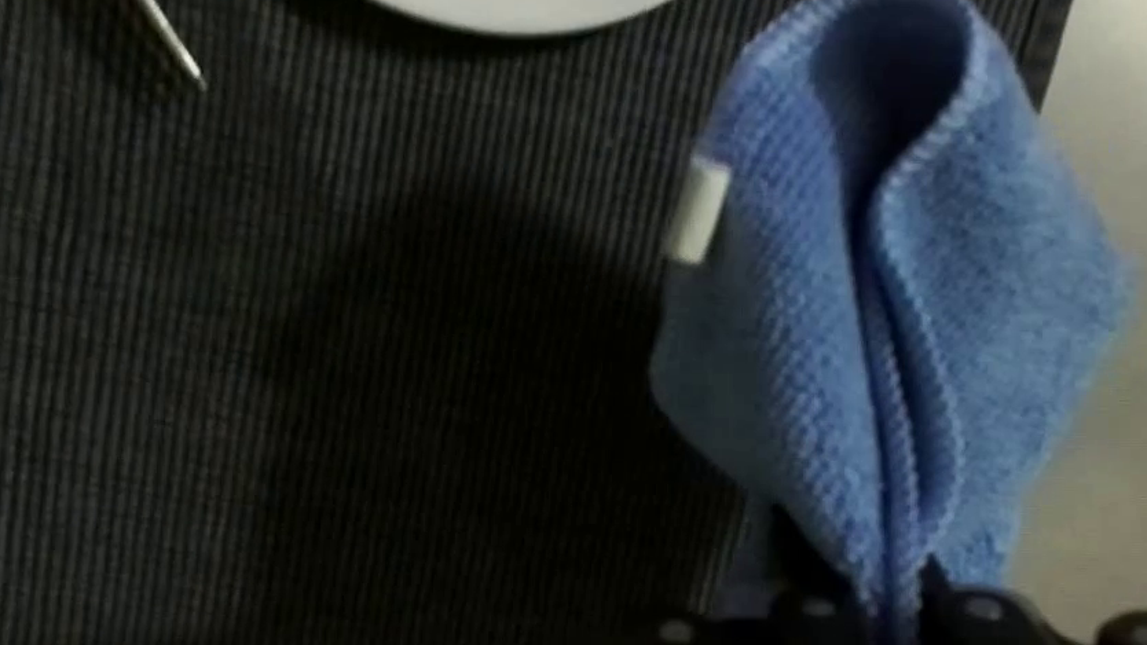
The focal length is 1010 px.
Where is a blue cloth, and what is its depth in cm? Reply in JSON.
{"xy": [891, 316], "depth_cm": 14.4}
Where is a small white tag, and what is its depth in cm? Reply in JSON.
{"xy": [707, 176], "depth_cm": 14.3}
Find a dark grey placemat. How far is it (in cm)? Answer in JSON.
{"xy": [244, 468], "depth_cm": 22.5}
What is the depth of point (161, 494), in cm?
22.4
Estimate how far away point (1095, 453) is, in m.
0.261
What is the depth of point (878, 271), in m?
0.144
